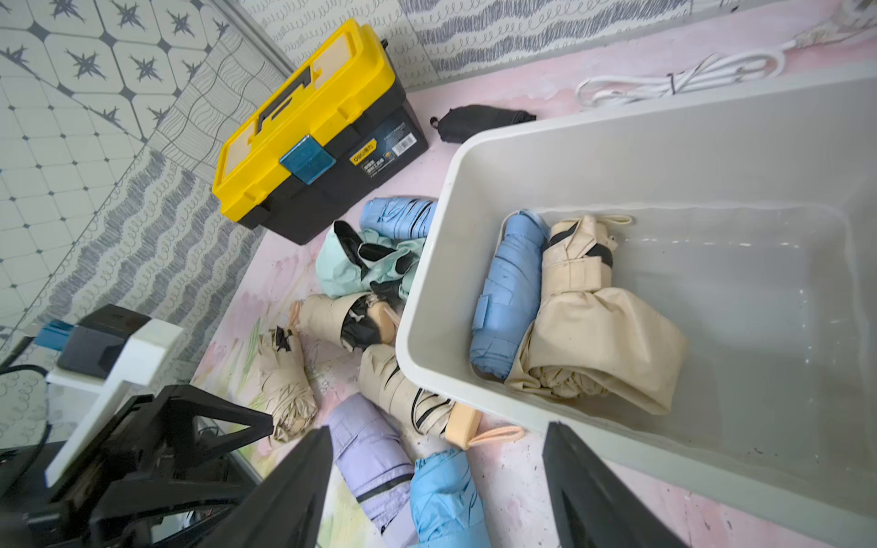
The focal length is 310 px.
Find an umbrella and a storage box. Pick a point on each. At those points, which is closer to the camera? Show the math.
Umbrella: at (446, 501), depth ≈ 26.1 cm
Storage box: at (741, 170), depth ≈ 22.4 cm
Depths: 22.4 < 26.1
Answer: storage box
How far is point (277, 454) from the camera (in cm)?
45.3
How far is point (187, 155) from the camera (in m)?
0.647
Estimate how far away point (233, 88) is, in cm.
69.9
